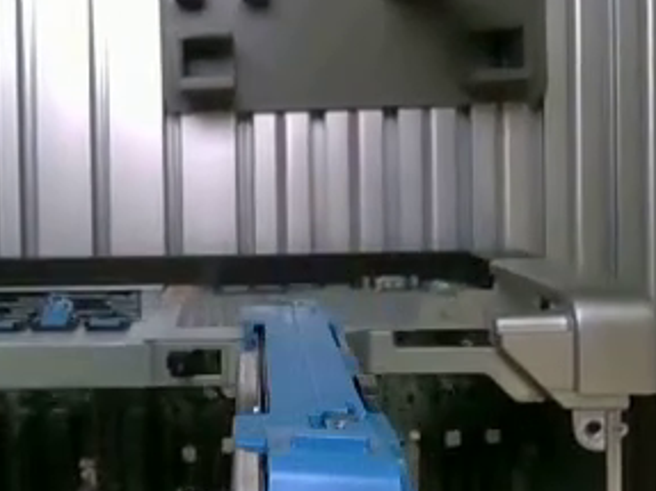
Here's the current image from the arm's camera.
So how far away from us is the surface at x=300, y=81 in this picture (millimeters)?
480mm
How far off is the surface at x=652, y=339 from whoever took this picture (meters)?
0.340m
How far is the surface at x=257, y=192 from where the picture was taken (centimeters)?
48.6cm
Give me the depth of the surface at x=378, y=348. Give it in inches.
13.5in
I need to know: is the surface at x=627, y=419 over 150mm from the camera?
yes
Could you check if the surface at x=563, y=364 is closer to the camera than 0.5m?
yes
